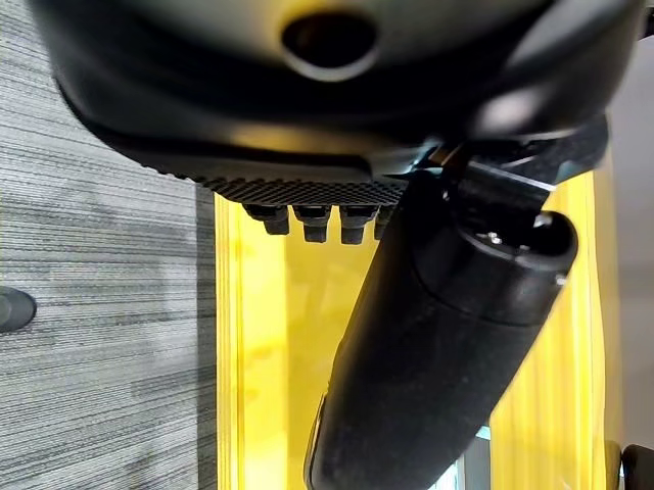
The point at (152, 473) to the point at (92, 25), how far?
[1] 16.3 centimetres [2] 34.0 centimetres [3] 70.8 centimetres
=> 3
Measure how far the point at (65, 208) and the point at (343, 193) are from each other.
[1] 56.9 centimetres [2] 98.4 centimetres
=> 1
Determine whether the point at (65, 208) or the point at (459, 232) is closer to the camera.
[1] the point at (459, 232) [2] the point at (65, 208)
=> 1
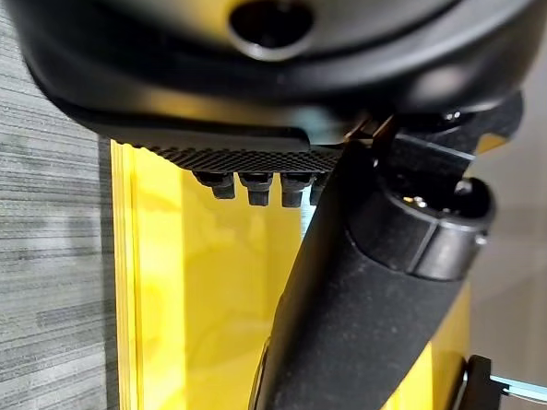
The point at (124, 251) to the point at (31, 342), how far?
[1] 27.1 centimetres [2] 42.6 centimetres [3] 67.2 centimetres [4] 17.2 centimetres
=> 1
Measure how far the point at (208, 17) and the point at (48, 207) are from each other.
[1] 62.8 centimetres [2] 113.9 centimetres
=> 1
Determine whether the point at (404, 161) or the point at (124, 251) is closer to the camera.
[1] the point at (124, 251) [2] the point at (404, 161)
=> 2
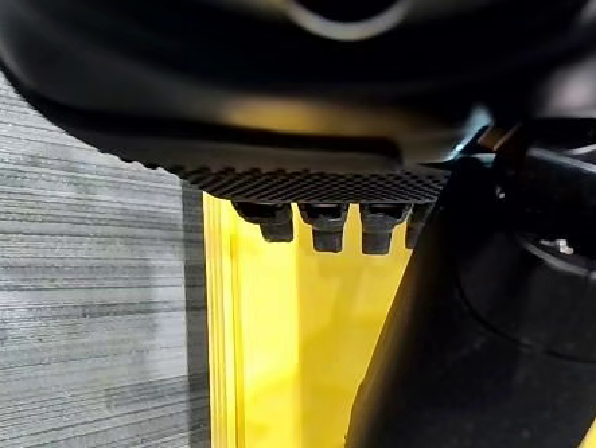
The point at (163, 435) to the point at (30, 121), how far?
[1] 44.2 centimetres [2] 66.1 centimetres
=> 1
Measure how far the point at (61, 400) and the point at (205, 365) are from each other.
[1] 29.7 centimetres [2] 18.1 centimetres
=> 2
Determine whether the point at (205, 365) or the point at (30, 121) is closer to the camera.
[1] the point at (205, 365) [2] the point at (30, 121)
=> 2
